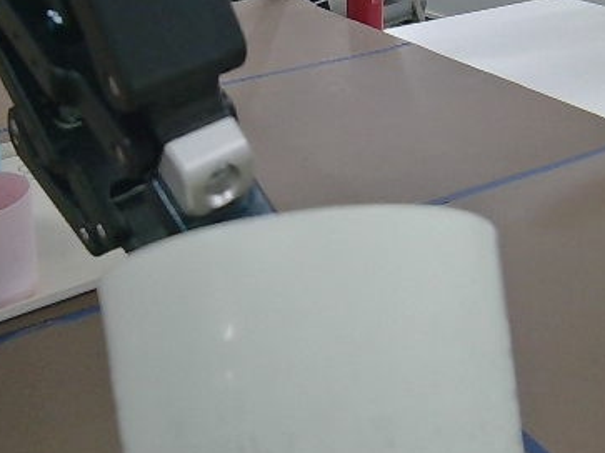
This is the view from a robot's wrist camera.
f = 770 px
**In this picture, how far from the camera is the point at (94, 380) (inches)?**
roughly 19.5 in

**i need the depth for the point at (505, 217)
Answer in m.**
roughly 0.660 m

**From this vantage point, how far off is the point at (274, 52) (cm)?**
roughly 110.3 cm

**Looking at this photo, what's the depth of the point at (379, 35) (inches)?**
roughly 45.3 in

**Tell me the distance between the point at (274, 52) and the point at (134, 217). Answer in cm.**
roughly 92.3 cm

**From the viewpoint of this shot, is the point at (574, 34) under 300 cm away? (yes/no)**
yes

